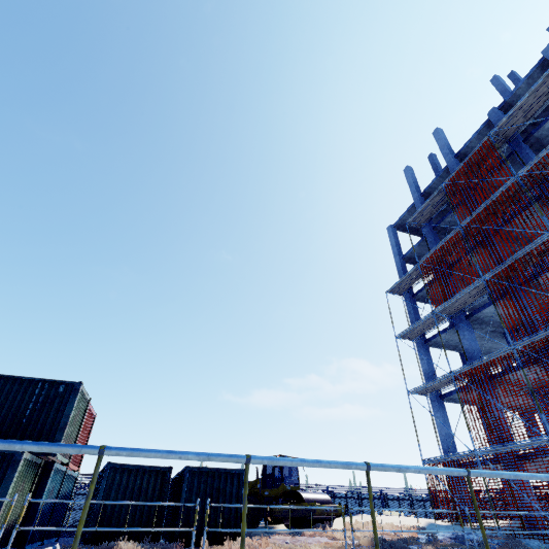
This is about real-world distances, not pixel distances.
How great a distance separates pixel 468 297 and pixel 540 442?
8057 mm

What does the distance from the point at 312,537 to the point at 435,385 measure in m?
12.1

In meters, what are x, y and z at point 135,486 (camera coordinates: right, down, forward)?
(-5.22, 7.98, 12.44)

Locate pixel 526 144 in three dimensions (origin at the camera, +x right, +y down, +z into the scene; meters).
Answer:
(15.38, -7.90, 19.98)

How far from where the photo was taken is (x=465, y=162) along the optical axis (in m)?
21.2

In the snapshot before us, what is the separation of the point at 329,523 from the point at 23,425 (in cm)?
1334

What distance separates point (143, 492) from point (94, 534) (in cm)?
181

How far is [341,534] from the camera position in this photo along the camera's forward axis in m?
12.4

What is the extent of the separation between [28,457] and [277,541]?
9.01 metres

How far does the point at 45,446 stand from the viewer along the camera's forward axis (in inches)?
51.4

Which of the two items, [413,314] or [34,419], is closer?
[34,419]

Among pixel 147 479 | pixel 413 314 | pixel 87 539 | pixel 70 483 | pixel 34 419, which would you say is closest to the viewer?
pixel 87 539

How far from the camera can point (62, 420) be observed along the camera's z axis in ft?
40.0

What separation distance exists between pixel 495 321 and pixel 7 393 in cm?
2608

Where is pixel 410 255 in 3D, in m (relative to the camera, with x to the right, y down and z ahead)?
(11.90, -1.63, 28.71)

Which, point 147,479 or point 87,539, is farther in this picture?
point 147,479

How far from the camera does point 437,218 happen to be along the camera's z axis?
30.5 metres

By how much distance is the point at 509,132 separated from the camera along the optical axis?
19.7 metres

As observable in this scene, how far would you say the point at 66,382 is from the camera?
42.3ft

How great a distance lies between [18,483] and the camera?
10.5 metres

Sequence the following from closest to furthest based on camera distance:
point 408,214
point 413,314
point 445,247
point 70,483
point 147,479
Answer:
point 147,479 < point 70,483 < point 445,247 < point 413,314 < point 408,214

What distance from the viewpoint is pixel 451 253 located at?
68.0 ft
